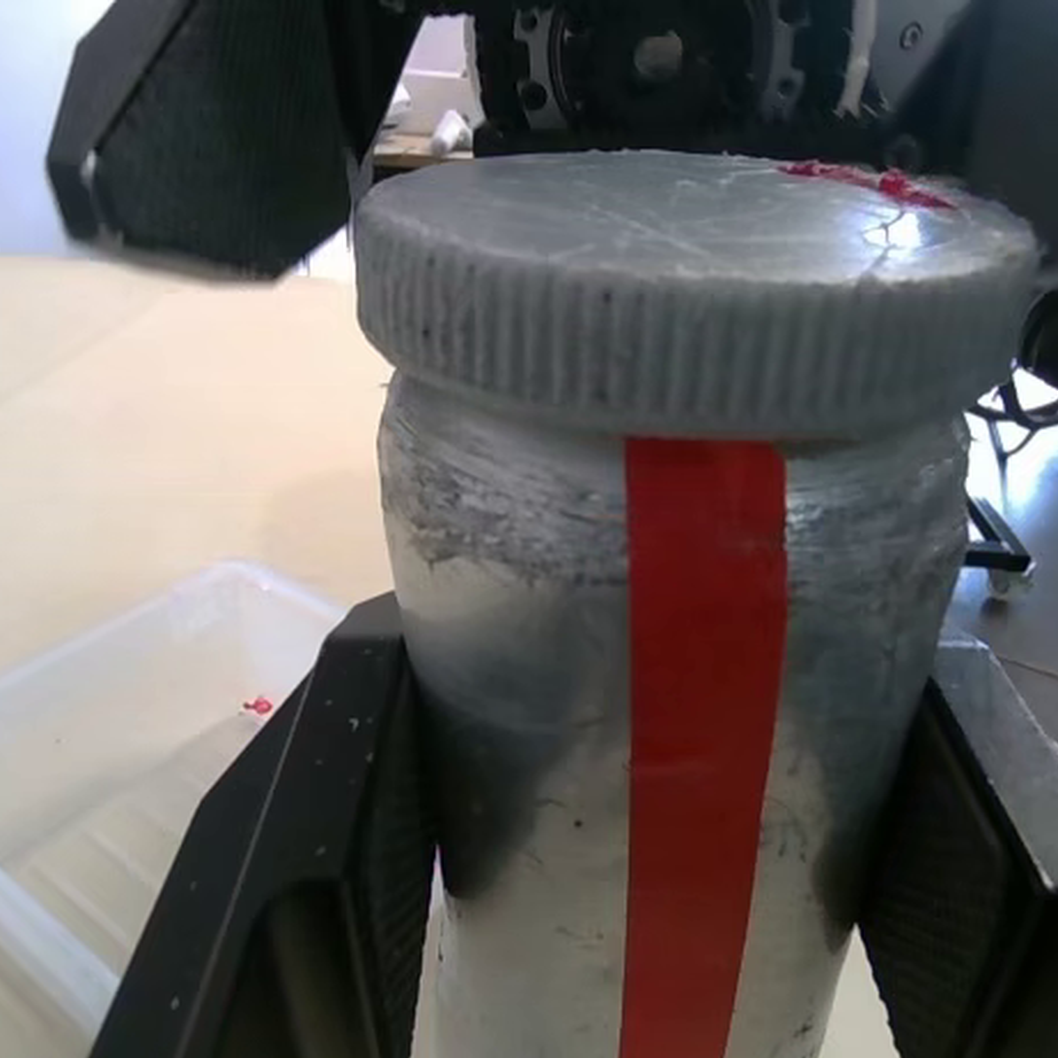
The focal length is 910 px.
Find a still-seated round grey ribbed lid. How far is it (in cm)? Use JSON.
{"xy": [708, 288], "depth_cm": 5.2}
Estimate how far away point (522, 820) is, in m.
0.069
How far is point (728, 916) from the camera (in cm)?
7.0
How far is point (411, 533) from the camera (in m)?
0.065
